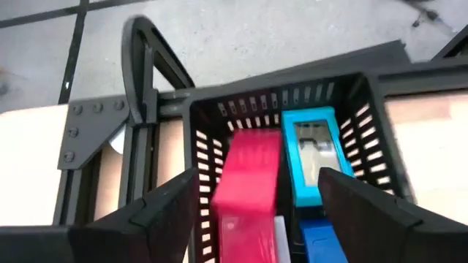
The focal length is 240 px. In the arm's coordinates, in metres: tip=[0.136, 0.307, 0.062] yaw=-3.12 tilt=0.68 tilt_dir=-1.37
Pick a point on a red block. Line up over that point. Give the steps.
Red block: at (248, 185)
Where the gripper would land: (260, 182)
Error right in the picture ≈ -0.007 m
Error up in the picture ≈ -0.002 m
Picture right, in the arm's axes = (cos(yaw), sin(yaw)) = (cos(-3.12), sin(-3.12)) = (-1.000, -0.022)
Picture up, in the arm's axes = (-sin(yaw), cos(yaw)) = (0.022, -1.000)
Move = error right * picture right + error up * picture up = -0.007 * (-1.000, -0.022) + (-0.002) * (0.022, -1.000) = (0.007, 0.002) m
New position = tip + move = (0.136, 0.307) + (0.007, 0.002) = (0.143, 0.309) m
Distance to move = sqrt(0.007^2 + 0.002^2) = 0.007 m
Lined up before the move (within 0.02 m)? 0.007 < 0.02, so yes
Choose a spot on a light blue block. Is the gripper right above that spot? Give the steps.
Light blue block: at (311, 149)
Where the gripper would land: (260, 182)
Error right in the picture ≈ 0.030 m
Error up in the picture ≈ 0.020 m
Picture right, in the arm's axes = (cos(yaw), sin(yaw)) = (cos(-3.12), sin(-3.12)) = (-1.000, -0.022)
Picture up, in the arm's axes = (-sin(yaw), cos(yaw)) = (0.022, -1.000)
Move = error right * picture right + error up * picture up = 0.030 * (-1.000, -0.022) + 0.020 * (0.022, -1.000) = (-0.030, -0.021) m
New position = tip + move = (0.136, 0.307) + (-0.030, -0.021) = (0.106, 0.286) m
Distance to move = sqrt((-0.030)^2 + (-0.021)^2) = 0.037 m
Lined up (within 0.02 m)? 0.037 >= 0.02, so no
